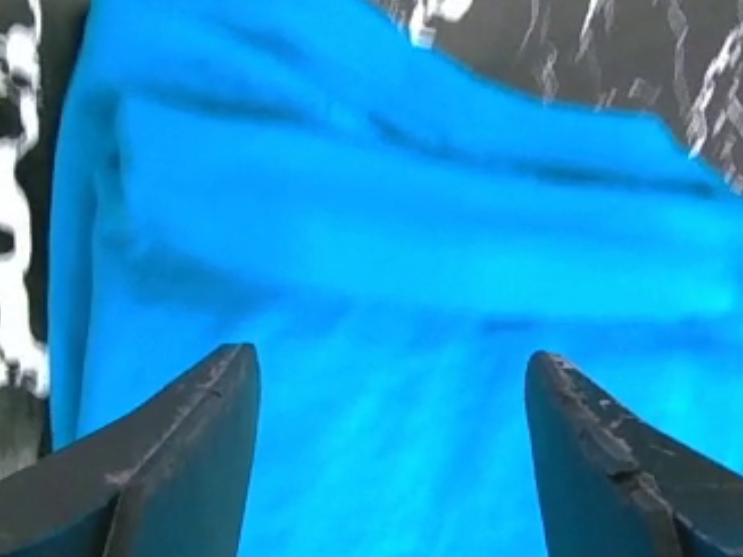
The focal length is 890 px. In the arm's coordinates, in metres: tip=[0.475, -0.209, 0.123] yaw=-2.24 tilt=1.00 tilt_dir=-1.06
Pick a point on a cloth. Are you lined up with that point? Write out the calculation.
Cloth: pixel (287, 178)
Where the gripper would land, going straight down: (222, 343)
Offset right in the image ≈ 0.009 m
Offset up in the image ≈ 0.040 m
Image right, in the arm's axes = (cos(yaw), sin(yaw)) = (cos(-2.24), sin(-2.24)) = (-0.620, -0.784)
Image up, in the arm's axes = (-sin(yaw), cos(yaw)) = (0.784, -0.620)
Move = offset right · image right + offset up · image up = 0.009 · (-0.620, -0.784) + 0.040 · (0.784, -0.620) = (0.026, -0.032) m
Goal = tip + move = (0.475, -0.209) + (0.026, -0.032) = (0.501, -0.241) m
Length of the move = √(0.026² + (-0.032)²) = 0.041 m
Lined up (within 0.02 m)? 0.041 ≥ 0.02, so no
